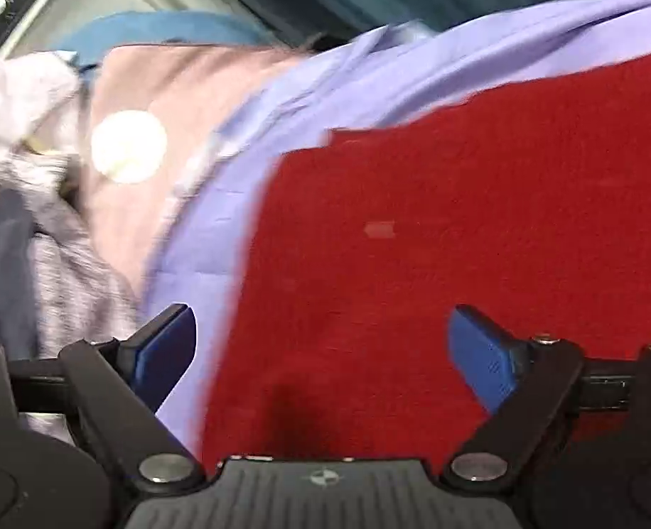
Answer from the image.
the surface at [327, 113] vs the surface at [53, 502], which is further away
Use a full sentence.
Looking at the surface at [327, 113] and the surface at [53, 502], the one further back is the surface at [327, 113].
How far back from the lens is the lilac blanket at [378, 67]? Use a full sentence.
Relative to the camera, the lilac blanket at [378, 67] sits at a depth of 352 millimetres.
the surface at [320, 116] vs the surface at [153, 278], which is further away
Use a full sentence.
Between the surface at [320, 116] and the surface at [153, 278], the object deeper in the scene is the surface at [153, 278].
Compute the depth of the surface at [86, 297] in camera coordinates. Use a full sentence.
The camera sees the surface at [86, 297] at a depth of 411 millimetres.
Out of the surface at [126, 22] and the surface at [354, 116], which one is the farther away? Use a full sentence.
For the surface at [126, 22] versus the surface at [354, 116], the deeper object is the surface at [126, 22].
